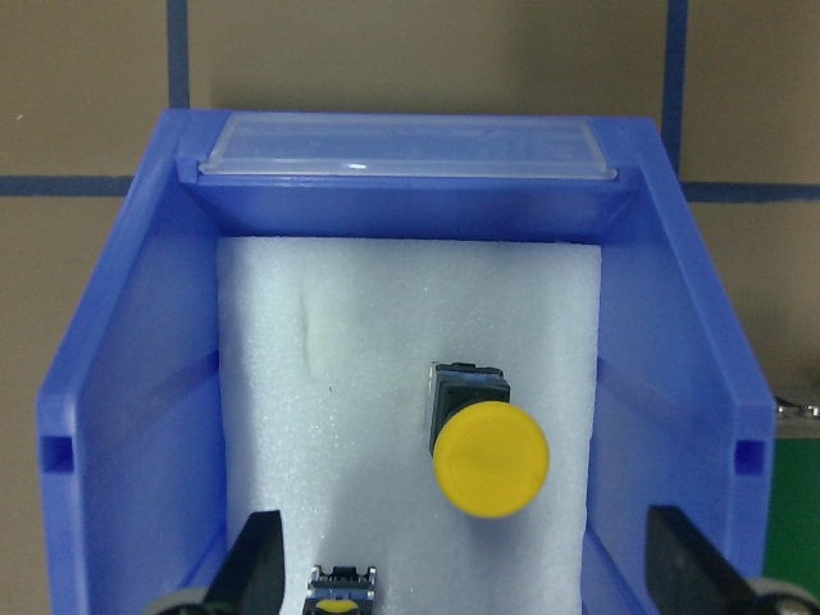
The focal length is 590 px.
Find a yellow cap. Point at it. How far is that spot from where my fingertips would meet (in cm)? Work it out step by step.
Where the fingertips would meet: at (459, 522), depth ≈ 16.0 cm
Yellow cap: at (491, 454), depth ≈ 19.5 cm
Ahead = object depth - fingertip depth = 19.5 - 16.0 = 3.5 cm
Right of the fingertips ≈ 1.3 cm
Down from the fingertips ≈ -1.0 cm
Total distance = √(ahead² + right² + down²) = √(3.5² + 1.3² + (-1.0)²) = 3.9 cm
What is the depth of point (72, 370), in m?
0.17
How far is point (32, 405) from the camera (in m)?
0.30
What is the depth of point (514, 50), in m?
0.28
